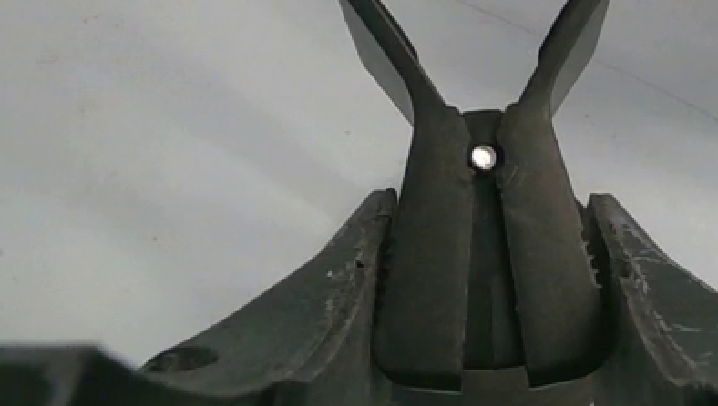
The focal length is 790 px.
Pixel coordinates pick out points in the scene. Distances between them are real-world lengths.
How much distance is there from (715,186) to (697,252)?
0.097 feet

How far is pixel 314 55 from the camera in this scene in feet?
1.209

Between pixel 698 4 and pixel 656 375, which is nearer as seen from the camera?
pixel 656 375

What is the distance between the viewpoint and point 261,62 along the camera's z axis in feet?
1.225

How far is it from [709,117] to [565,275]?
0.822 ft

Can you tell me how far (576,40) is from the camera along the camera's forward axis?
128mm

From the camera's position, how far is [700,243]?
1.025 ft

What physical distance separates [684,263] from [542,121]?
22.3 centimetres

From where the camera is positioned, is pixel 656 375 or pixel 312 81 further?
pixel 312 81

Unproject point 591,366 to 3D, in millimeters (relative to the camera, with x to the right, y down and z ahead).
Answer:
(31, 22, 104)

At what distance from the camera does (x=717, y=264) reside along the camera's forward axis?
0.309 metres

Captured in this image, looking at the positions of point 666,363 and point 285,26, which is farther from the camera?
point 285,26

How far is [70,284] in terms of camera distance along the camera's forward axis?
37.2 centimetres

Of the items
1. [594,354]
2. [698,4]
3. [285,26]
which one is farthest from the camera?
[285,26]

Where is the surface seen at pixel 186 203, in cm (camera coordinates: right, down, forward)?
(-7.3, -0.1, 36.8)

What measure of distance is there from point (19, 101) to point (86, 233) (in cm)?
7.5

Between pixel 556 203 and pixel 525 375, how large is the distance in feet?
0.081

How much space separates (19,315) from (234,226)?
0.098 metres

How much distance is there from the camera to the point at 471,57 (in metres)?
0.351

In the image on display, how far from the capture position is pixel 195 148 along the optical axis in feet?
1.220

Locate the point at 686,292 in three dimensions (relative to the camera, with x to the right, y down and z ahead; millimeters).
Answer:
(39, 11, 91)

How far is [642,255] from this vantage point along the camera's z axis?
0.104 meters

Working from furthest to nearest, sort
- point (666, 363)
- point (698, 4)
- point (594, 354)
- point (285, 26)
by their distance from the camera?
1. point (285, 26)
2. point (698, 4)
3. point (594, 354)
4. point (666, 363)
